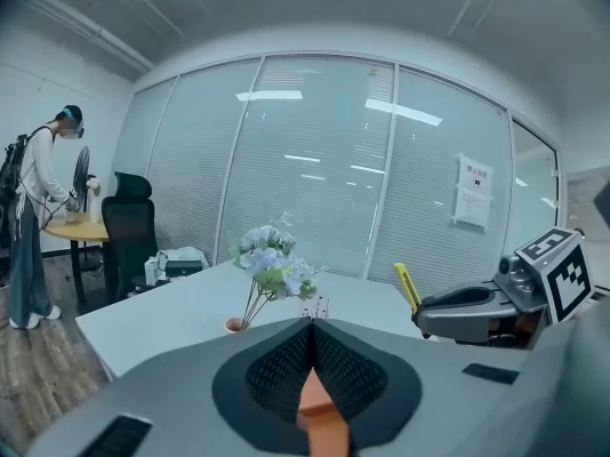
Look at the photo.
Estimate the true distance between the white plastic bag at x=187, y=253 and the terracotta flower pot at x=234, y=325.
roughly 120.4 centimeters
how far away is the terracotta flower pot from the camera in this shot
roughly 27.6 centimeters
